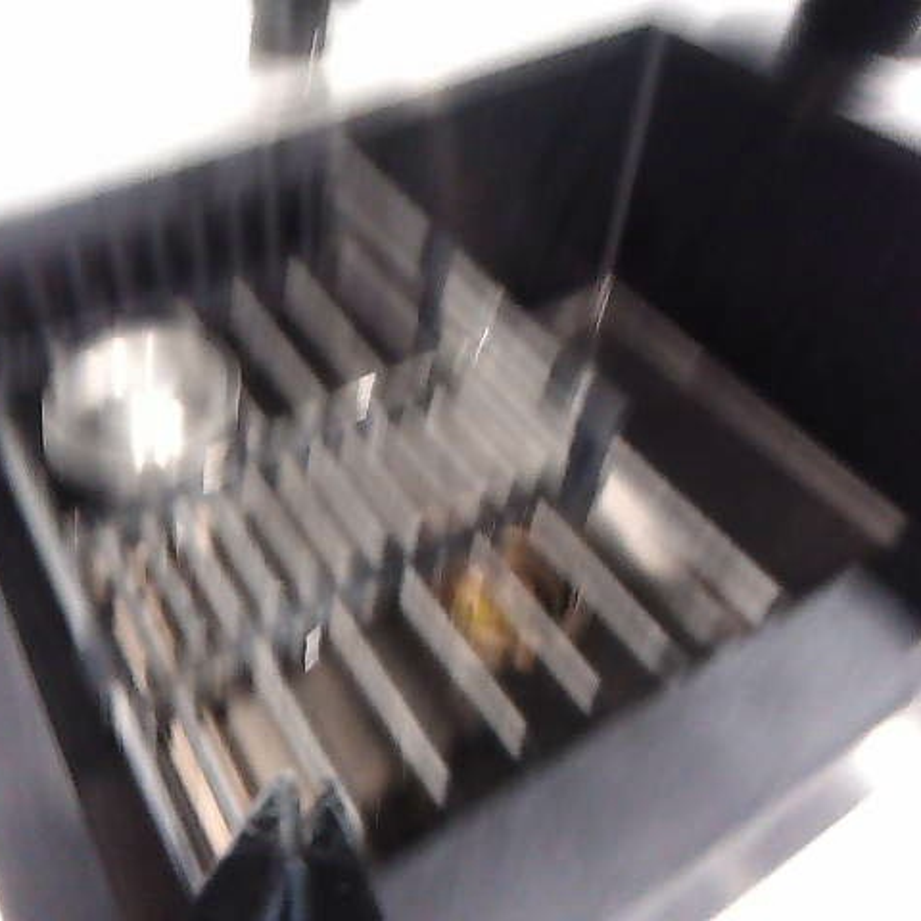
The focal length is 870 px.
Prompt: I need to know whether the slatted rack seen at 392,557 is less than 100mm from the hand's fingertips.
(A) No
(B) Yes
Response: A

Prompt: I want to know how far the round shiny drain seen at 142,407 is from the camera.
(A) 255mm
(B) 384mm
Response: B

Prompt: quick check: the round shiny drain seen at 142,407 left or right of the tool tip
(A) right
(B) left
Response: B

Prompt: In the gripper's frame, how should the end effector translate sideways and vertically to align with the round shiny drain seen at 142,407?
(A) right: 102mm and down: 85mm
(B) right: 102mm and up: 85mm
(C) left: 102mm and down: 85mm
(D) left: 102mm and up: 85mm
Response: C

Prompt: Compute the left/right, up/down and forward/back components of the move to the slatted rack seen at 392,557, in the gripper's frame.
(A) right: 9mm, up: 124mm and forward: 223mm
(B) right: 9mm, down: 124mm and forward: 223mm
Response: B

